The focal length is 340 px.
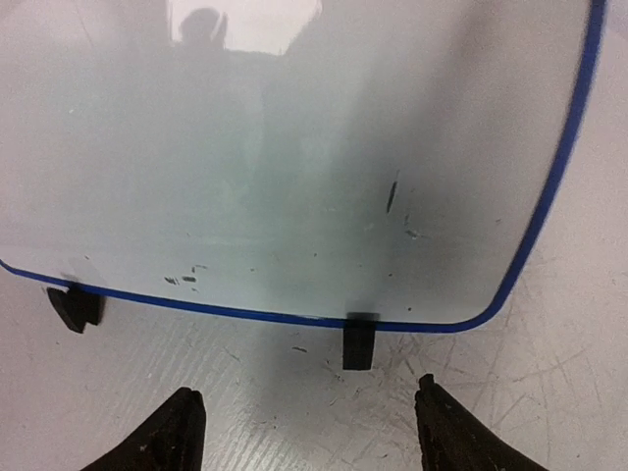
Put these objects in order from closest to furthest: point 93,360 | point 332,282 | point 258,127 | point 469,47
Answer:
point 469,47
point 258,127
point 332,282
point 93,360

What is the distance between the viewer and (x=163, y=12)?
0.071m

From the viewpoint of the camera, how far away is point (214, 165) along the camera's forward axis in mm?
100

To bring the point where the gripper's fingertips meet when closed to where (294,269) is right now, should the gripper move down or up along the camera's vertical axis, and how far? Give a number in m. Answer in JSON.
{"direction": "up", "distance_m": 0.039}

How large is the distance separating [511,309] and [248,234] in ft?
0.485

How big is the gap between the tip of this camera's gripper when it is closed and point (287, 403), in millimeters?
73

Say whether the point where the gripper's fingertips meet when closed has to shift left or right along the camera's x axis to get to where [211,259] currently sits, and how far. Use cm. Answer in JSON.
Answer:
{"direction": "left", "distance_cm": 3.9}

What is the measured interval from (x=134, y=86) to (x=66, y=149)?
0.044 meters

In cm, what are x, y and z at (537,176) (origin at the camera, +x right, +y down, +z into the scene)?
(7.0, -1.8, 8.6)

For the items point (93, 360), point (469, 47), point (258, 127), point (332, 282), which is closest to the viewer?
point (469, 47)

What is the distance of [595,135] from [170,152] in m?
0.288

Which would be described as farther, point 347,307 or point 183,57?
point 347,307

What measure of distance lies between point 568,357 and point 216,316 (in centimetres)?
20.7

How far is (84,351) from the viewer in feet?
0.559

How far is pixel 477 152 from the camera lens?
0.279ft

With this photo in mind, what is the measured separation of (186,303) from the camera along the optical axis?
14.9cm

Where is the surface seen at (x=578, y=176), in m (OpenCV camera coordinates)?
(0.190, -0.041, 0.181)

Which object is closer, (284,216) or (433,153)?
(433,153)

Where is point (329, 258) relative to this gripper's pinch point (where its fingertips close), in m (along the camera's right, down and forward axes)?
(0.005, -0.043, 0.024)

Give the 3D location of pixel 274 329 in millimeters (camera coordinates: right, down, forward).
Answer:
(-17, 49, 170)

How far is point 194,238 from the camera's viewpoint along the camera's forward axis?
4.76 inches

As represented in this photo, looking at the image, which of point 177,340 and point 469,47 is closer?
point 469,47

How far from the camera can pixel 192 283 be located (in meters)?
0.138

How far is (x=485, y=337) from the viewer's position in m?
0.159

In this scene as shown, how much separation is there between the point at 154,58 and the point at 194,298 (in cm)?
10.3

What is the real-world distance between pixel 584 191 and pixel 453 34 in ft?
0.630

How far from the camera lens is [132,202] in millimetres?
114
